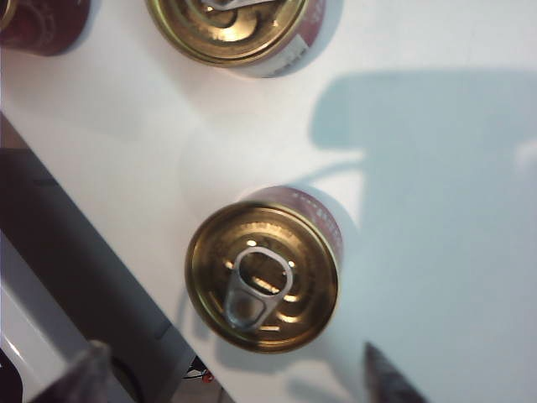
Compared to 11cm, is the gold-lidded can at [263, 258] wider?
No.
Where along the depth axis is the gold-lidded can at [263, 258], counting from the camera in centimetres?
The depth is 12.5cm.
